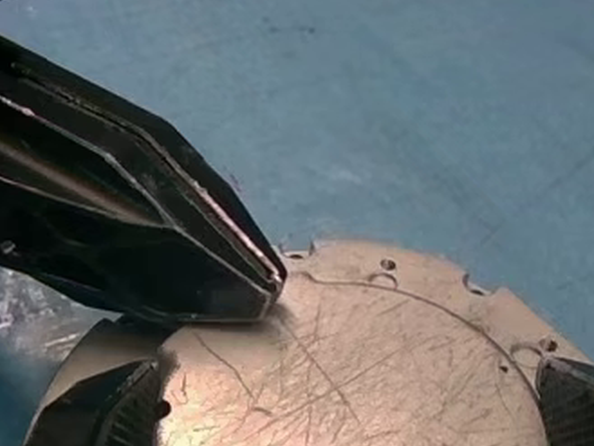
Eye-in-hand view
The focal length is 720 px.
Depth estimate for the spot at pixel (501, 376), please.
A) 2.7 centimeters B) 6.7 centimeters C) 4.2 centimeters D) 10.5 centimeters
D) 10.5 centimeters
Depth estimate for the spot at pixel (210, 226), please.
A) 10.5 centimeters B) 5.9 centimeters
A) 10.5 centimeters
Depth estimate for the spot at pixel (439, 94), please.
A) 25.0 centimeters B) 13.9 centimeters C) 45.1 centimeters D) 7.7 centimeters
A) 25.0 centimeters
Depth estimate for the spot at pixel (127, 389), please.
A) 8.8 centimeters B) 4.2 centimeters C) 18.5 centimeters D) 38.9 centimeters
A) 8.8 centimeters
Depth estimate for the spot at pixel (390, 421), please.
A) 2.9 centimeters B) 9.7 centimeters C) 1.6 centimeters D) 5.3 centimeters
B) 9.7 centimeters
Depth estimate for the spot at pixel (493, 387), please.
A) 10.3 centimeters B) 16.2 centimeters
A) 10.3 centimeters
